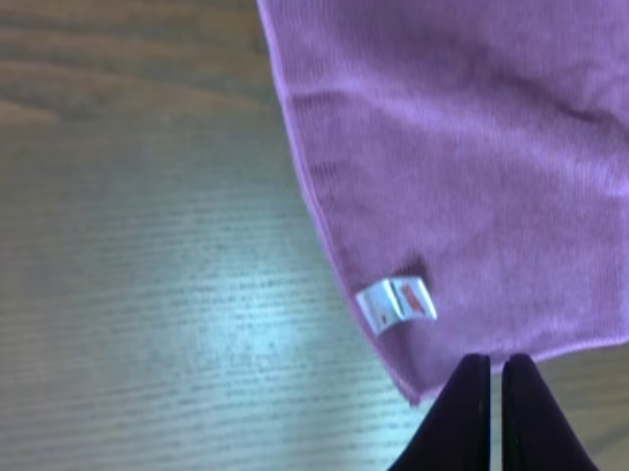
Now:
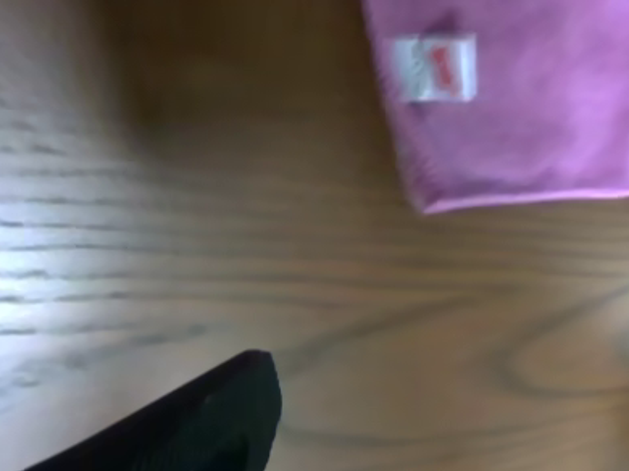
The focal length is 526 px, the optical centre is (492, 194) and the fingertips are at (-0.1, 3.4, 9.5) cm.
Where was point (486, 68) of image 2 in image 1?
[454, 279]
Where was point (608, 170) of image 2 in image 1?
[607, 320]
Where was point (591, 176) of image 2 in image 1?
[590, 328]
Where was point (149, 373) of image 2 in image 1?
out of view
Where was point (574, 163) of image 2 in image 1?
[569, 321]
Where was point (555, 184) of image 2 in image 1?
[553, 343]
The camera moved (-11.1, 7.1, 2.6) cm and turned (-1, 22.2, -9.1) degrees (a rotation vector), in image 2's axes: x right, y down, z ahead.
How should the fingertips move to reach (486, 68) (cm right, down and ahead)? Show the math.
Match in image 1: (454, 279)
Lens distortion: small
Corrected for the turn = (454, 279) rotated by (1, -22.2, 9.1) degrees = (218, 253)
Disparity in x = 218 − 486 = -268 px
Pixels from centre = 218 − 492 = -274 px
Depth = (focal length × move right − pixels from centre × move ahead) ÷ disparity = (526 × (-11.1) − (-274) × 2.6) ÷ (-268) = (-5838.6 − (-712.4)) ÷ (-268) = -5126.2 ÷ (-268) = 19.1 cm
Right of the camera = (x − centre x) × depth ÷ focal length = (486 − 492) × 19.1 ÷ 526 = -0.2 cm
Down from the camera = (y − centre y) × depth ÷ focal length = (68 − 194) × 19.1 ÷ 526 = -4.6 cm
From the fingertips = (right, down, depth) − fingertips = (-0.2, -4.6, 19.1) − (-0.1, 3.4, 9.5) = (-0.1, -8.0, 9.6) cm
Between the fingers? no
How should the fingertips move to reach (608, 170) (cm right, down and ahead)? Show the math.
Match in image 1: (607, 320)
Lens distortion: small
Corrected for the turn = (607, 320) rotated by (1, -22.2, 9.1) degrees = (381, 310)
Disparity in x = 381 − 608 = -227 px
Pixels from centre = 381 − 492 = -111 px
Depth = (focal length × move right − pixels from centre × move ahead) ÷ disparity = (526 × (-11.1) − (-111) × 2.6) ÷ (-227) = (-5838.6 − (-288.6)) ÷ (-227) = -5550 ÷ (-227) = 24.4 cm
Right of the camera = (x − centre x) × depth ÷ focal length = (608 − 492) × 24.4 ÷ 526 = 5.4 cm
Down from the camera = (y − centre y) × depth ÷ focal length = (170 − 194) × 24.4 ÷ 526 = -1.1 cm
From the fingertips = (right, down, depth) − fingertips = (5.4, -1.1, 24.4) − (-0.1, 3.4, 9.5) = (5.5, -4.5, 14.9) cm
Between the fingers? no
